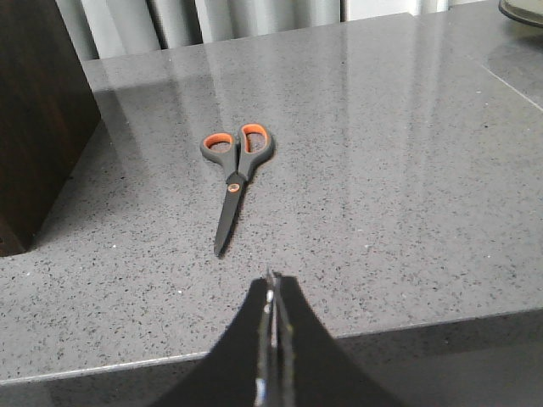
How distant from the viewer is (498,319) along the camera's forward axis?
26.2cm

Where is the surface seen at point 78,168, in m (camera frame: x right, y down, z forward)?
(-0.218, -0.029, 0.464)

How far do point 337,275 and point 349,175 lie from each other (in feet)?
0.41

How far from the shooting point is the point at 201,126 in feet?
1.69

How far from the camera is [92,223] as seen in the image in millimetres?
381

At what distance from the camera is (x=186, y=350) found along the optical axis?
0.27m

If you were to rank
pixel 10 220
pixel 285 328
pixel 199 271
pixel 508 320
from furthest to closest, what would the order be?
pixel 10 220, pixel 199 271, pixel 508 320, pixel 285 328

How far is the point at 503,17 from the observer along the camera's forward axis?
2.293 ft

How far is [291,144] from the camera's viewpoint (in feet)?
1.49

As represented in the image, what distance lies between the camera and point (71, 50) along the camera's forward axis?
0.50 metres

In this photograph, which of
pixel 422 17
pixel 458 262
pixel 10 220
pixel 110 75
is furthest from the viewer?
pixel 422 17

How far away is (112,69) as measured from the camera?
0.72 meters

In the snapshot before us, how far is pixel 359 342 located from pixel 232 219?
146 millimetres

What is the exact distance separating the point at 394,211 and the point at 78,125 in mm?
372

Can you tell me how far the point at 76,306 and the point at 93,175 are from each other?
0.18 m

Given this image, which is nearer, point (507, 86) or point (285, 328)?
point (285, 328)

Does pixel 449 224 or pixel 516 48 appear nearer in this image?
pixel 449 224

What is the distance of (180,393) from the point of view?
65mm

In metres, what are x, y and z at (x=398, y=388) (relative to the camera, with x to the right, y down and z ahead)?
(0.087, 0.136, 0.294)

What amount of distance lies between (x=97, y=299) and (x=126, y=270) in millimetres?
31

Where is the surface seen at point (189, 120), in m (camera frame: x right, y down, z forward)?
(-0.109, -0.095, 0.532)

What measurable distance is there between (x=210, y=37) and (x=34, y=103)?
0.45m
